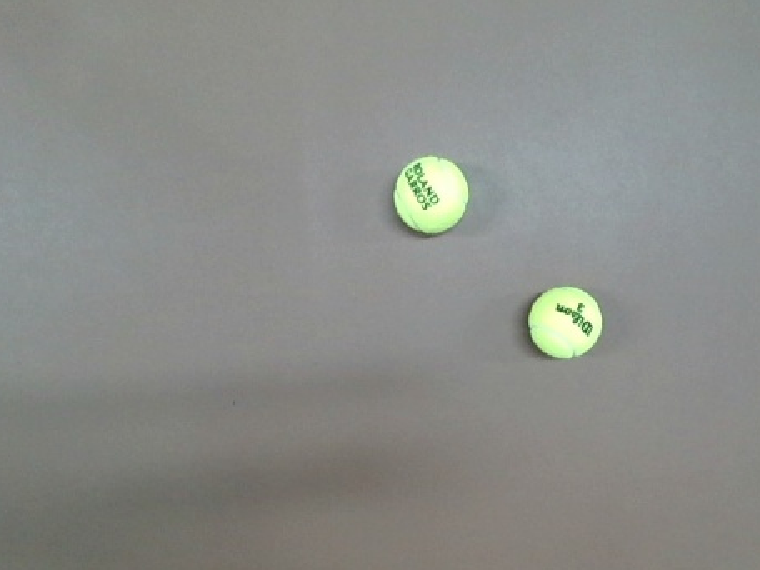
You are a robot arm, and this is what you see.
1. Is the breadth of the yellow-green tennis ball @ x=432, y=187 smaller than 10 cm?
Yes.
